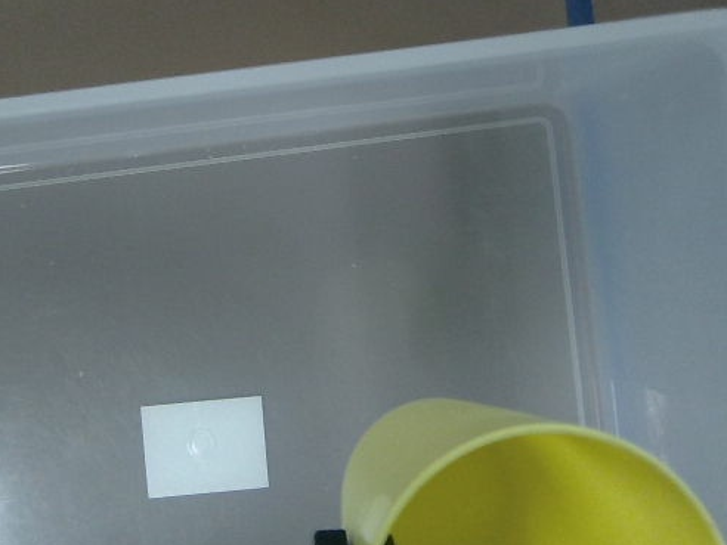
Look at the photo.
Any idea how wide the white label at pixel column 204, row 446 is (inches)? roughly 1.8 in
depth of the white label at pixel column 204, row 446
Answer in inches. 10.1 in, roughly.
